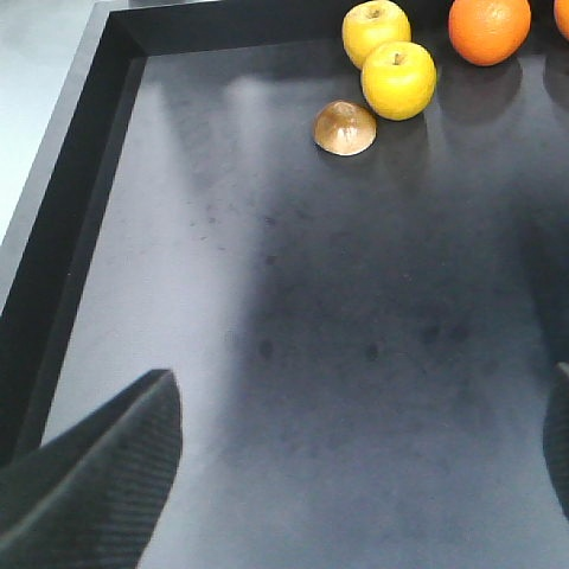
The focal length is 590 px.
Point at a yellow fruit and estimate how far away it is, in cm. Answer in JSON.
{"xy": [398, 74], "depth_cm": 60.6}
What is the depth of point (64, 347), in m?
0.519
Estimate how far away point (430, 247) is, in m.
0.552
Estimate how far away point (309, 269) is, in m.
0.547
